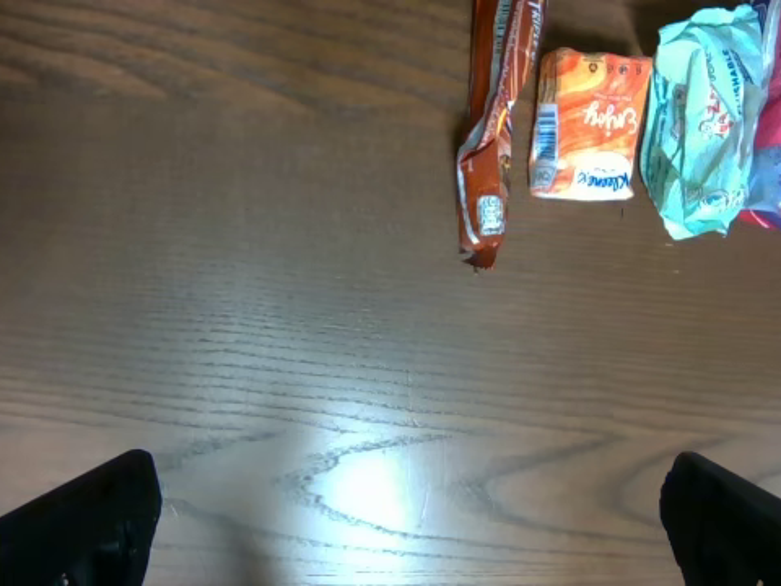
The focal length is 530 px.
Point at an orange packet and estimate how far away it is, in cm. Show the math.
Pixel: (591, 83)
Edge pixels: (580, 198), (597, 54)
Apparent size = sqrt((597 - 580)^2 + (198 - 54)^2) = 145 px
Actual size: about 7.0 cm
Distance from the camera = focal length * actual size / apparent size = 530 * 7.0 / 145 = 25.6 cm
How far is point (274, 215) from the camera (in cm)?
28.5
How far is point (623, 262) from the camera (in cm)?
32.0
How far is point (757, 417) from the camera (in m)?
0.359
